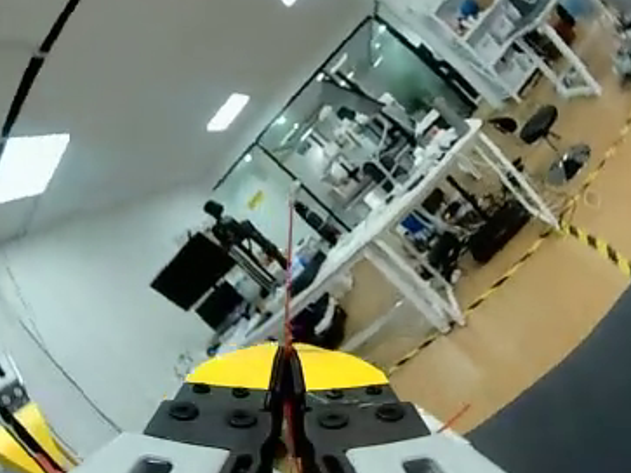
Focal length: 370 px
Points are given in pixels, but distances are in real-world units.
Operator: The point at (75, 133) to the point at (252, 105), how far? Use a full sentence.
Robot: The distance separating the point at (75, 133) and the point at (252, 105) is roughly 309cm.
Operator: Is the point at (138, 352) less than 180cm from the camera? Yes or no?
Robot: No
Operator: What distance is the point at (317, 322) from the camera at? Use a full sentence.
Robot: The distance between the lens and the point at (317, 322) is 319cm.
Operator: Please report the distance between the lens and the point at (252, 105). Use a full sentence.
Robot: The distance between the lens and the point at (252, 105) is 492cm.
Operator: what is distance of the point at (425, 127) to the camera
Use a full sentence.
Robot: Along the camera's viewing axis, the point at (425, 127) is 189cm out.
